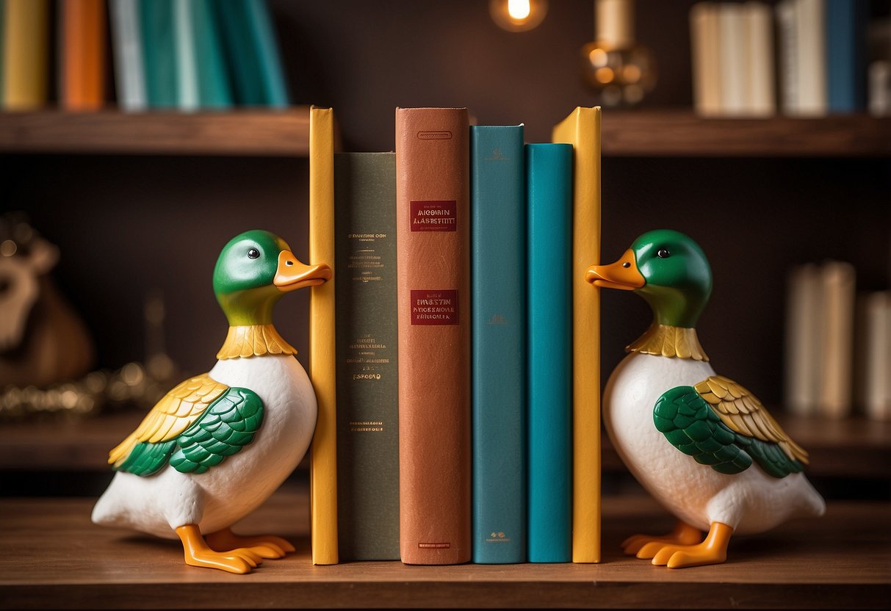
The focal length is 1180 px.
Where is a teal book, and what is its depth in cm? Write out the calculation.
Position in the image: (499, 342)
Edges: (496, 128), (499, 563)
Span in pixels = sqrt((499 - 496)**2 + (563 - 128)**2) = 435 px
Physical span ~ 22.9 cm
Distance from the camera = focal length * physical span / span in pixels = 1180 * 22.9 / 435 = 62.1 cm
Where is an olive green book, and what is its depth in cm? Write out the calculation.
Position in the image: (366, 355)
Edges: (363, 156), (370, 559)
Span in pixels = sqrt((370 - 363)**2 + (559 - 156)**2) = 403 px
Physical span ~ 21.4 cm
Distance from the camera = focal length * physical span / span in pixels = 1180 * 21.4 / 403 = 62.7 cm
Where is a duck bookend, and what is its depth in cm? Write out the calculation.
Position in the image: (224, 422)
Edges: (186, 561), (288, 246)
Span in pixels = sqrt((288 - 186)**2 + (561 - 246)**2) = 331 px
Physical span ~ 17.5 cm
Distance from the camera = focal length * physical span / span in pixels = 1180 * 17.5 / 331 = 62.4 cm
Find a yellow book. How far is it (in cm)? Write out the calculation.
Position in the image: (584, 331)
Edges: (580, 107), (587, 559)
Span in pixels = sqrt((587 - 580)**2 + (559 - 107)**2) = 452 px
Physical span ~ 23.9 cm
Distance from the camera = focal length * physical span / span in pixels = 1180 * 23.9 / 452 = 62.4 cm
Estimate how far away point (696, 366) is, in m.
0.636
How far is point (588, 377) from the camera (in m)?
0.625
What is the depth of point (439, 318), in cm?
61.9
